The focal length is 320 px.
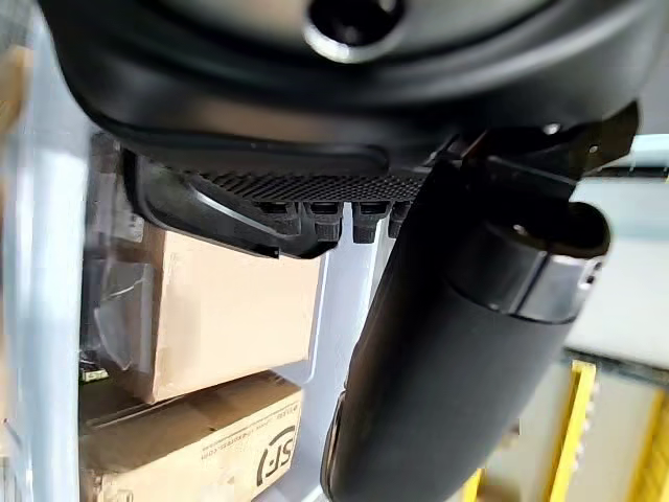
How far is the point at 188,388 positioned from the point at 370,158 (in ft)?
1.23

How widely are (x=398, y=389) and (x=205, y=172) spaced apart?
0.235 ft

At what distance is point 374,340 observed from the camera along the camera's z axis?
0.288ft

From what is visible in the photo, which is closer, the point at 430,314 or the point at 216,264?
the point at 430,314

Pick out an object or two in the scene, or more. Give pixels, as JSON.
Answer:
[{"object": "pale plastic box", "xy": [43, 314]}]

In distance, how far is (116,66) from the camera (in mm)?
48

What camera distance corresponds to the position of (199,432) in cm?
33.9

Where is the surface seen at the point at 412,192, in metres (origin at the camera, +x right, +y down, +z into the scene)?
(0.020, -0.022, 0.098)

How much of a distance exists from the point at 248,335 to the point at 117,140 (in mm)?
371

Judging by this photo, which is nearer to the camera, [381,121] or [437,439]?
[381,121]

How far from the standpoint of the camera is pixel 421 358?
0.252 ft

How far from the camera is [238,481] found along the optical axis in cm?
40.5

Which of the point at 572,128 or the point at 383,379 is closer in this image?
the point at 572,128

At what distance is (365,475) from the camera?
0.10 m

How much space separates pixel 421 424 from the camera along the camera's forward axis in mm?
86

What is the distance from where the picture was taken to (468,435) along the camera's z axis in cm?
8.4

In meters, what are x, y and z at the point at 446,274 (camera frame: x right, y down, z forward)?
(0.020, 0.002, 0.065)

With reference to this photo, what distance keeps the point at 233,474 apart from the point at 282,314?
0.658 feet
